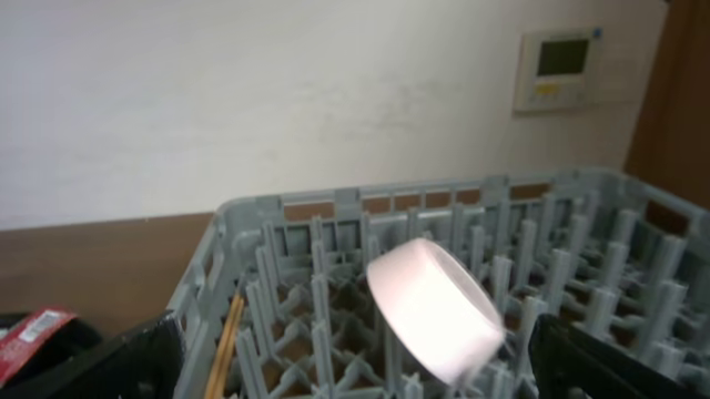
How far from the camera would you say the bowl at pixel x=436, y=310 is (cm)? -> Approximately 24.0 cm
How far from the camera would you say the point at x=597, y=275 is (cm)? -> Approximately 39.4 cm
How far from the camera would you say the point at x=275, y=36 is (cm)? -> Approximately 54.0 cm
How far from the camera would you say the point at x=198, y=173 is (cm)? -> Approximately 61.6 cm
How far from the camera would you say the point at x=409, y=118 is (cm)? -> Approximately 61.1 cm
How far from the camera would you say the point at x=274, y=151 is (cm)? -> Approximately 61.3 cm
